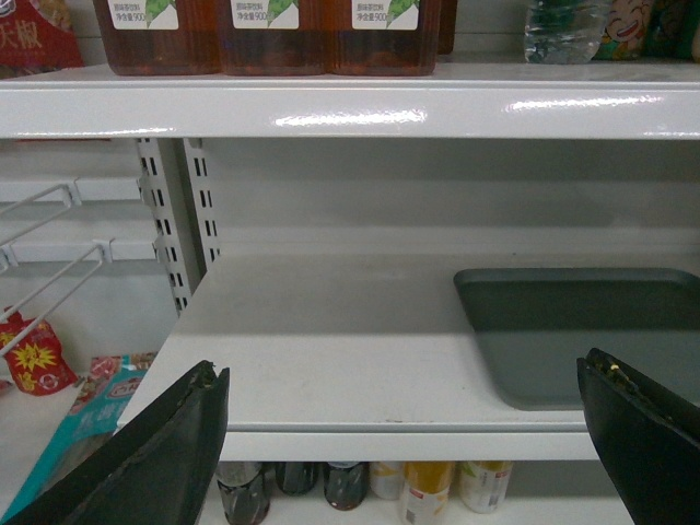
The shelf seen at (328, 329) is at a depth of 0.531 m.
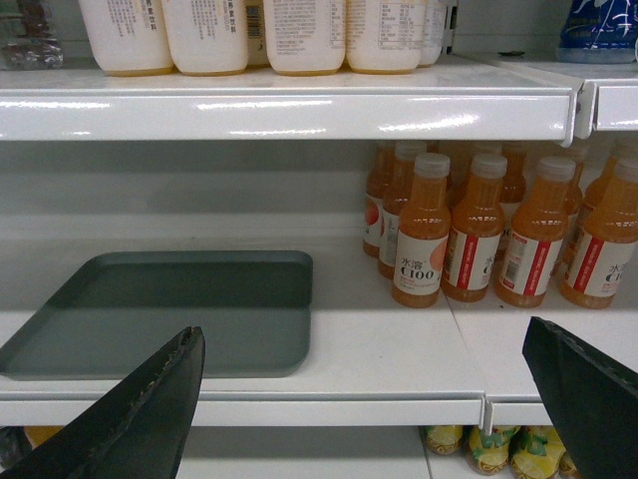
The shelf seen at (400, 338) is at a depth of 0.479 m.
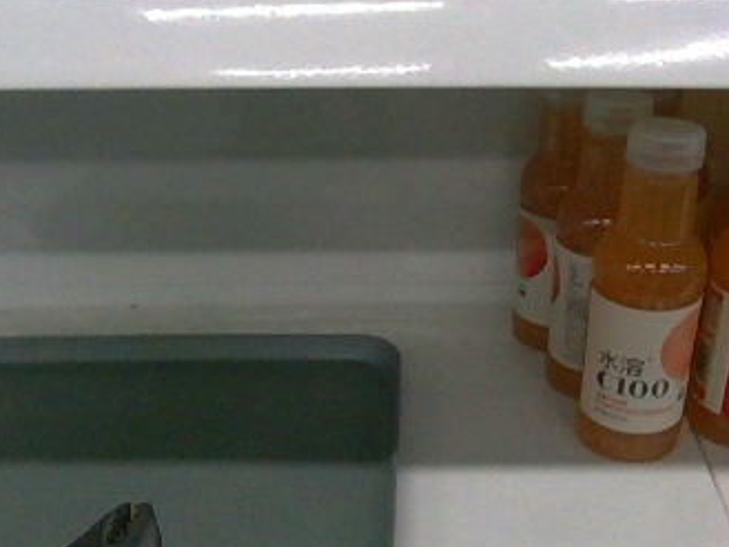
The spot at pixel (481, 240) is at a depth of 0.658 m.
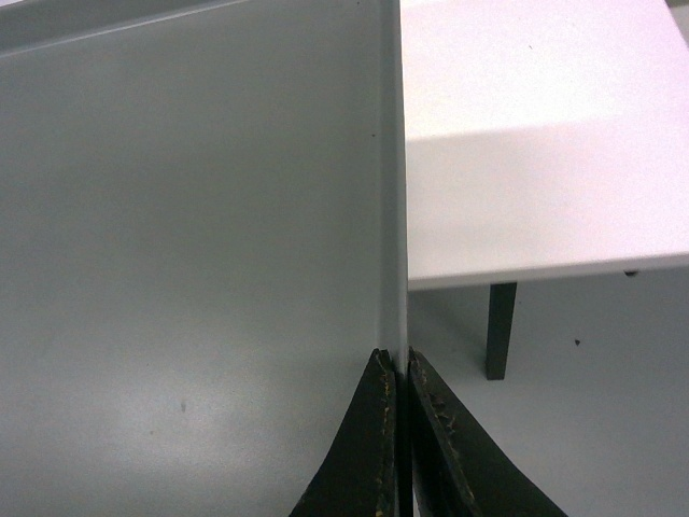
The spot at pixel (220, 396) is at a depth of 0.115 m.
